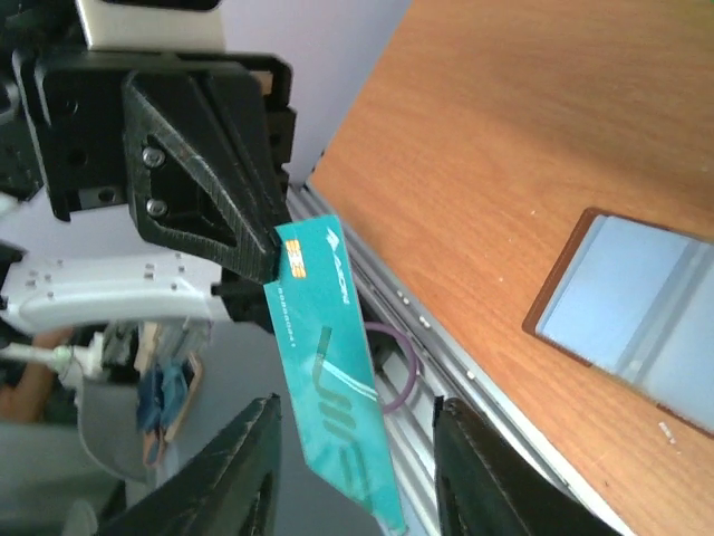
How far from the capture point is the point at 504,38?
17.31 inches

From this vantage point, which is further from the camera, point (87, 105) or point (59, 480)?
point (59, 480)

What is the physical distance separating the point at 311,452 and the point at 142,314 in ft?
1.08

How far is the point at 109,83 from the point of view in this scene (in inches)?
5.61

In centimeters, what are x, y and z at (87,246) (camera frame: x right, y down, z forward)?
(-40.2, -2.8, 65.7)

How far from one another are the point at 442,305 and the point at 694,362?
0.20 m

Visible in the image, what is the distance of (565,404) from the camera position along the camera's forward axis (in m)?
0.30

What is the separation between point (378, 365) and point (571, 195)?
0.763 feet

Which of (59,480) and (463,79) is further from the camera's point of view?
(59,480)

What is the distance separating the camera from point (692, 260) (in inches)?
10.19

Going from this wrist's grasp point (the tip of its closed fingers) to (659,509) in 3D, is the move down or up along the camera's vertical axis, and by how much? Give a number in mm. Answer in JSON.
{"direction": "down", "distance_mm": 104}

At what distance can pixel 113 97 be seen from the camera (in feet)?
0.48

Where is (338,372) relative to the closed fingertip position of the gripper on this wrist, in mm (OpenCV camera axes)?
(-5, -4, 26)

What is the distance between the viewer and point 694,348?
241 millimetres

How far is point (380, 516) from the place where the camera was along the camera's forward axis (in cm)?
11.9

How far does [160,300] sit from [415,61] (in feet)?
1.35

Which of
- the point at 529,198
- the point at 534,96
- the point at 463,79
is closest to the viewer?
the point at 529,198

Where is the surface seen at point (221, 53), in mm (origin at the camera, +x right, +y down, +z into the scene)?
(-52, -83, 172)

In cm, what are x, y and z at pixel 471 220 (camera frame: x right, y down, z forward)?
(10.9, -4.1, 40.7)

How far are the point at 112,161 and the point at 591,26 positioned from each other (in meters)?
0.39

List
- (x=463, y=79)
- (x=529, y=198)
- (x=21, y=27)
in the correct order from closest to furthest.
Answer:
1. (x=21, y=27)
2. (x=529, y=198)
3. (x=463, y=79)

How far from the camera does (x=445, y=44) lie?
0.51 metres

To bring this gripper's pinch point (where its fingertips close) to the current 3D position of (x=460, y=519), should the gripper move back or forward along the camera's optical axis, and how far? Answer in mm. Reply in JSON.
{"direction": "back", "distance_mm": 17}

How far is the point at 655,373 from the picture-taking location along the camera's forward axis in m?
0.25

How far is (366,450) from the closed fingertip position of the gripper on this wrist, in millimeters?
30

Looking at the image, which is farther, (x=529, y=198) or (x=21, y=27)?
(x=529, y=198)

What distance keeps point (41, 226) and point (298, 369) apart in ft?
2.12
